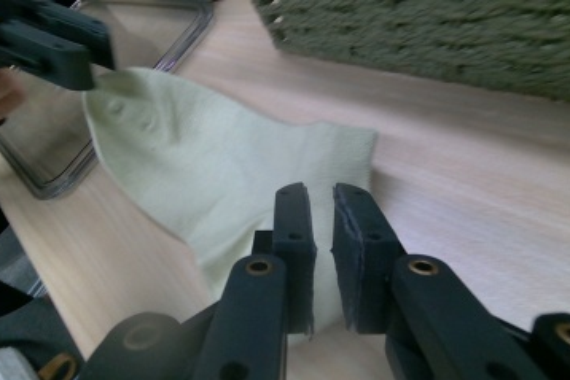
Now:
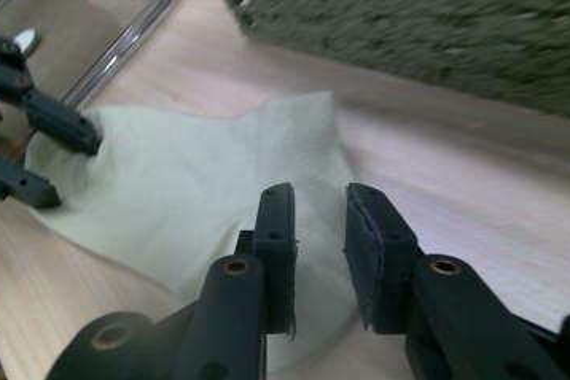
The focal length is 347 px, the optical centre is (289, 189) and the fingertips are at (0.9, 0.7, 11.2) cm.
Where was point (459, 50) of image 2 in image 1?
[471, 48]
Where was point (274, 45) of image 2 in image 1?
[305, 56]
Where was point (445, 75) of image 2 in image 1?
[460, 71]
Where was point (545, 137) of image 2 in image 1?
[551, 120]
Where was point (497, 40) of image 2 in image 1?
[504, 38]
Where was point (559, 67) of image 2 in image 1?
[559, 57]
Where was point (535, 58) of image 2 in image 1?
[538, 51]
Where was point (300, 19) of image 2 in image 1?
[329, 31]
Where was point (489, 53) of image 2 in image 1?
[498, 49]
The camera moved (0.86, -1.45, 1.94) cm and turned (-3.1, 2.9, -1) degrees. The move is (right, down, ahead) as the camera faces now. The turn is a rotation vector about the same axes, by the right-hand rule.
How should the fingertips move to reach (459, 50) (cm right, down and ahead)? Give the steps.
Same point in image 1: (471, 48)
Lens distortion: small
Without the rotation = (471, 48) rotated by (3.1, -2.9, 1) degrees = (456, 33)
Shift in y = 33 - 50 = -17 px
Pixels from centre = 33 - 189 = -156 px
Depth = (focal length · move down - pixels from centre · move ahead) / shift = (347 · (-1.45) - (-156) · 1.94) / (-17) = (-503.15 - (-302.64)) / (-17) = -200.51 / (-17) = 11.8 cm
Right of the camera = (x - centre x) · depth / focal length = (459 - 289) · 11.8 / 347 = 5.8 cm
Down from the camera = (y - centre y) · depth / focal length = (50 - 189) · 11.8 / 347 = -4.7 cm
From the fingertips = (right, down, depth) - fingertips = (5.8, -4.7, 11.8) - (0.9, 0.7, 11.2) = (4.9, -5.4, 0.6) cm
Between the fingers? no
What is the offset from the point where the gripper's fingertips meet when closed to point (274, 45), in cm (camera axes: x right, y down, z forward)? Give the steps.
Same point in image 1: (305, 56)
Lens distortion: small
Without the rotation = (305, 56) rotated by (3.1, -2.9, 1) degrees = (290, 34)
Shift in x = 290 - 274 = 16 px
Pixels from centre = 290 - 289 = 1 px
Depth = (focal length · move right - pixels from centre · move ahead) / shift = (347 · 0.86 - 1 · 1.94) / 16 = (298.42 - 1.94) / 16 = 296.48 / 16 = 18.5 cm
Right of the camera = (x - centre x) · depth / focal length = (274 - 289) · 18.5 / 347 = -0.8 cm
Down from the camera = (y - centre y) · depth / focal length = (45 - 189) · 18.5 / 347 = -7.7 cm
From the fingertips = (right, down, depth) - fingertips = (-0.8, -7.7, 18.5) - (0.9, 0.7, 11.2) = (-1.7, -8.4, 7.3) cm
Between the fingers? no
